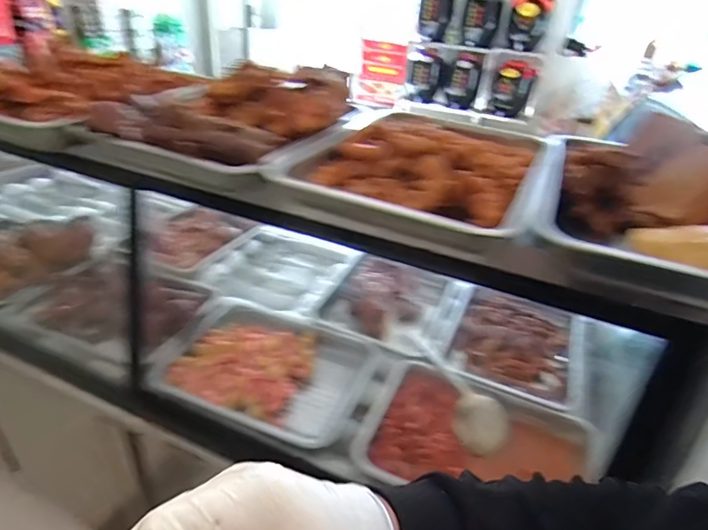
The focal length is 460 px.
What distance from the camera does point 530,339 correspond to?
3.588 ft

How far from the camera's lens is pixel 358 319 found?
1159mm

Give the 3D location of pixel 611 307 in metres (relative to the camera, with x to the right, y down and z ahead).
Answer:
(0.279, 0.046, 0.500)

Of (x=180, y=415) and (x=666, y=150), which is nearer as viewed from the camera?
(x=666, y=150)

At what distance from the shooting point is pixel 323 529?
0.703 ft

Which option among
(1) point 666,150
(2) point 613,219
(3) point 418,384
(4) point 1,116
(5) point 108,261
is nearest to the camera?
(2) point 613,219

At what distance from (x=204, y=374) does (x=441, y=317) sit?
1.913ft

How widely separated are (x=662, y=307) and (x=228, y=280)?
1.02m

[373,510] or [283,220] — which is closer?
[373,510]

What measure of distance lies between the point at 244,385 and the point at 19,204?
3.859 feet

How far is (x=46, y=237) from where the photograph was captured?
1.12 meters

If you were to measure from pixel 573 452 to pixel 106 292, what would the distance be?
109.2cm

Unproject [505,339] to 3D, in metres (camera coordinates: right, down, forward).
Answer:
(0.360, 0.178, 1.100)

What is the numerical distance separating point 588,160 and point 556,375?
61.0cm

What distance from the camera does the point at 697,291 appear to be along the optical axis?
1.360ft

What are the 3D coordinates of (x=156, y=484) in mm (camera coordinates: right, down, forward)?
(-423, 470, 987)

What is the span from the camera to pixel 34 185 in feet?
5.19

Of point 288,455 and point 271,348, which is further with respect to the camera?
point 271,348

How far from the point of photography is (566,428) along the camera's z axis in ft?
2.88

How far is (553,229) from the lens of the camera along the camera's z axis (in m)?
0.44

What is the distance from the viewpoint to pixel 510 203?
51.9cm

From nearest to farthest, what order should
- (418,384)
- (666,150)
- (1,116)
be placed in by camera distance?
1. (1,116)
2. (666,150)
3. (418,384)

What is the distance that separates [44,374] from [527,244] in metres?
1.01
